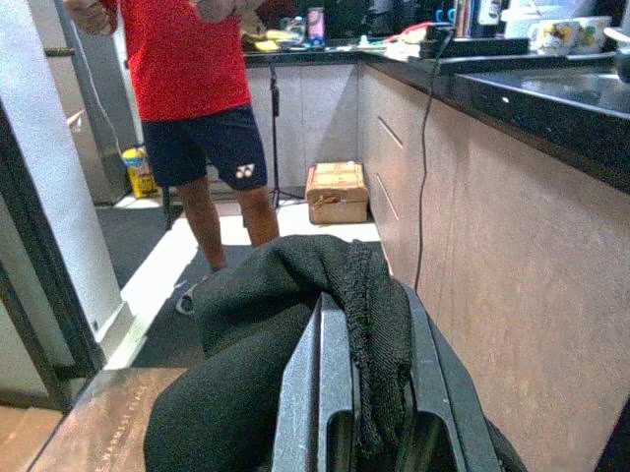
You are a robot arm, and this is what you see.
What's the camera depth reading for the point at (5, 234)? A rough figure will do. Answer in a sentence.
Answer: The depth is 88 centimetres.
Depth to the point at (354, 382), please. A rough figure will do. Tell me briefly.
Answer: Approximately 7 centimetres.
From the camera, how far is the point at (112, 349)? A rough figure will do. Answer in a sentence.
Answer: I'd estimate 117 centimetres.
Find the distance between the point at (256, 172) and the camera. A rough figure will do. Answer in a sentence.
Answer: That's 111 centimetres.
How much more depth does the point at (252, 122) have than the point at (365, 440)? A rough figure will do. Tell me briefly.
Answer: by 103 centimetres
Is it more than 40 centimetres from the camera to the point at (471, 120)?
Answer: yes
